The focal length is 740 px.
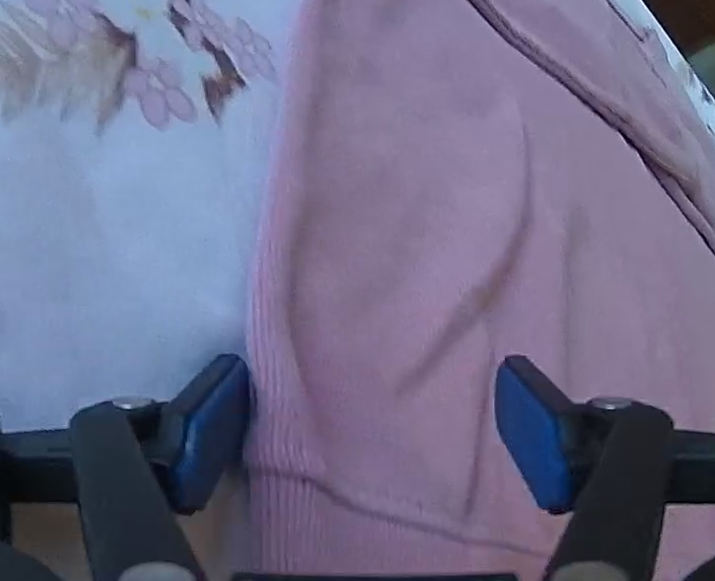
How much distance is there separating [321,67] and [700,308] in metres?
0.294

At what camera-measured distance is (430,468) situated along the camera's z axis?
0.612ft

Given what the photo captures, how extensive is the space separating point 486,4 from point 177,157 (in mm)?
236

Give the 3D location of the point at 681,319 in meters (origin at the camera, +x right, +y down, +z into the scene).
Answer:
(0.173, 0.019, 0.369)

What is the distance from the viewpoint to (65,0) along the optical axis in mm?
157

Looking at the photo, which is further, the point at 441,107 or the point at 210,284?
the point at 441,107

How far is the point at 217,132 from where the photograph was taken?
0.595ft

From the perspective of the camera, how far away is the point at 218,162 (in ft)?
0.585

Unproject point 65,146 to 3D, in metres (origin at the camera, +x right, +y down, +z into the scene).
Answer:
(-0.062, -0.029, 0.146)

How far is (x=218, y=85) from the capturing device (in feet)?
0.616

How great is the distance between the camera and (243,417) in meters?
0.145

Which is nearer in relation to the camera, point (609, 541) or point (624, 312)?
point (609, 541)

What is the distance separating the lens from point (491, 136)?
28.7cm

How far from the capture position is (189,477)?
10.8cm

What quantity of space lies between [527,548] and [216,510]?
0.335ft

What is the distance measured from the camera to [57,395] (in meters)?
0.126

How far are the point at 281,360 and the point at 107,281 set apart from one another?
0.137 feet

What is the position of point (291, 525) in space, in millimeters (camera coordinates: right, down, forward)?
(-14, 49, 148)

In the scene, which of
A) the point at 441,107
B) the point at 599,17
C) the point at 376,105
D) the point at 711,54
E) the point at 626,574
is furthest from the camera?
the point at 711,54

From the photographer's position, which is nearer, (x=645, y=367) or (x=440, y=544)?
(x=440, y=544)

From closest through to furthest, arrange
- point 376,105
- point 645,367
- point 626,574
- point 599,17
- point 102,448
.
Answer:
1. point 626,574
2. point 102,448
3. point 376,105
4. point 645,367
5. point 599,17

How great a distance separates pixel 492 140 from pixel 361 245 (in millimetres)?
109

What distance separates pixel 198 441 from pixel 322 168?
0.109 metres
